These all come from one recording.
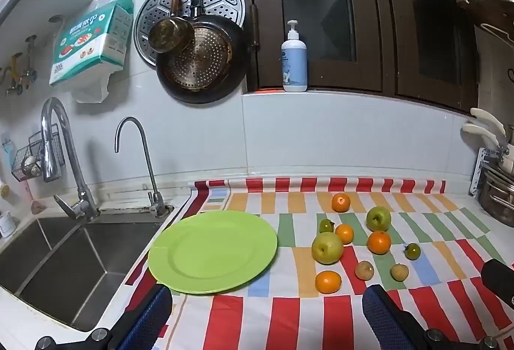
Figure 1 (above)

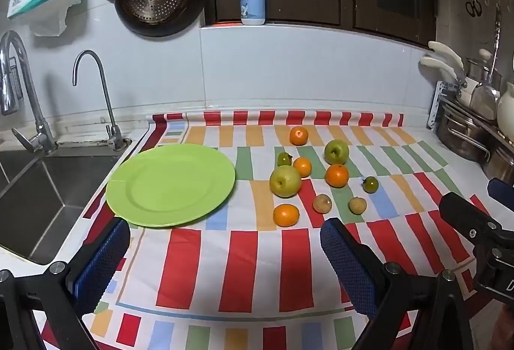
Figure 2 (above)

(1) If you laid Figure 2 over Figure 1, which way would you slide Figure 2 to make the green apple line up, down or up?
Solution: down
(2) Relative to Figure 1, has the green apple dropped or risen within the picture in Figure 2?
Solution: risen
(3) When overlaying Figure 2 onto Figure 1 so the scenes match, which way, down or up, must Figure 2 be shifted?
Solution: down
